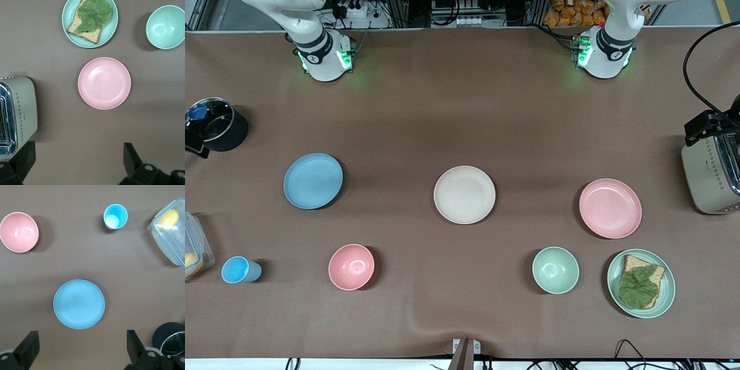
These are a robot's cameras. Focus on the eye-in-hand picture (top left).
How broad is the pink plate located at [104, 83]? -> 203mm.
